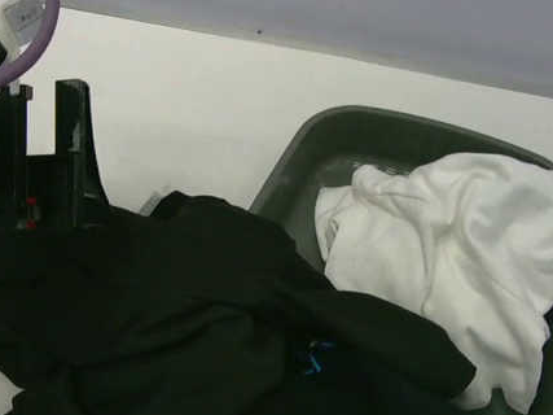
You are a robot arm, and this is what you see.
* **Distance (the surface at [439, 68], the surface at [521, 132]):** 3.9 in
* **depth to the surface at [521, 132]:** 17.0 in
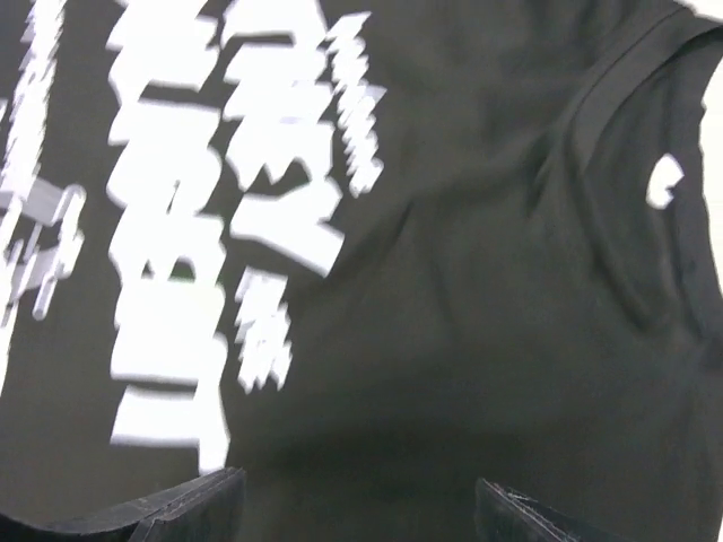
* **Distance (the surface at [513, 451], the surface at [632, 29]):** 8.2 in
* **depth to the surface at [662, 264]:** 8.3 in
